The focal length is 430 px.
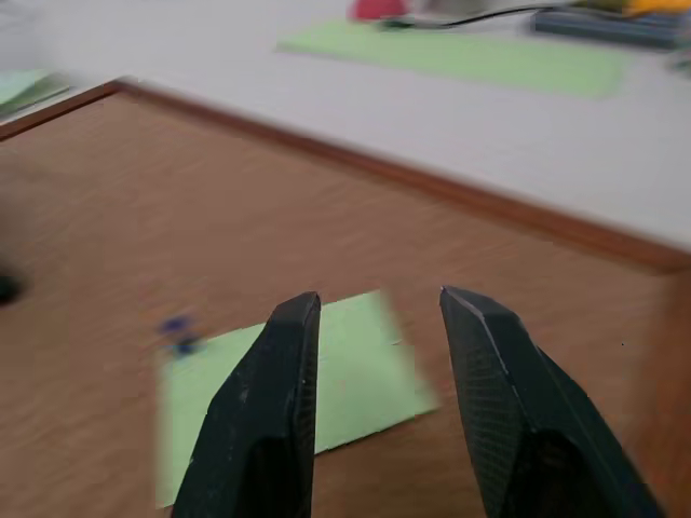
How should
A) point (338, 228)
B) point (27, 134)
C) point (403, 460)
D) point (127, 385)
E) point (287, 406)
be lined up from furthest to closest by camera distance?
1. point (27, 134)
2. point (338, 228)
3. point (127, 385)
4. point (403, 460)
5. point (287, 406)

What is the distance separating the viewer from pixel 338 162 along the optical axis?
231mm

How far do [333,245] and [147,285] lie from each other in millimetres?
77

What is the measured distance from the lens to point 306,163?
23.3 centimetres

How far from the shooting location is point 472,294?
0.307 ft

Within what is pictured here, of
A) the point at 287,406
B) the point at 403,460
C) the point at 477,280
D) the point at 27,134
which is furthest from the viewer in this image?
the point at 27,134

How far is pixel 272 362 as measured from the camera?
6.9 centimetres

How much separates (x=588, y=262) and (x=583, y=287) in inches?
0.59

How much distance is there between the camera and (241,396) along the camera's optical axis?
0.211ft

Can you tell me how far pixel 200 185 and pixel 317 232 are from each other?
0.250 feet

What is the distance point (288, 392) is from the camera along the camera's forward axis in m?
0.064

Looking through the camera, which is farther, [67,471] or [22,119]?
[22,119]

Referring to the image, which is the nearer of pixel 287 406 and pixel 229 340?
pixel 287 406

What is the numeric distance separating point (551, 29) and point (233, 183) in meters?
0.373

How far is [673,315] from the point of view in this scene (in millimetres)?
143

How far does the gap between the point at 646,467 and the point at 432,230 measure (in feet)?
0.357

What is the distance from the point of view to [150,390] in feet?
0.448

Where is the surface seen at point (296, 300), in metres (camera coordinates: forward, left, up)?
(0.090, 0.009, -0.008)

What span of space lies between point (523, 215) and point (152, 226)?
0.169 m

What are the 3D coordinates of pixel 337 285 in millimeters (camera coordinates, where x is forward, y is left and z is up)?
(165, 1, -10)

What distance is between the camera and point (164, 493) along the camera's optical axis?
0.114 metres

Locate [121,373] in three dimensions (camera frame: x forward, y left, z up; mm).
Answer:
(142, 73, -38)
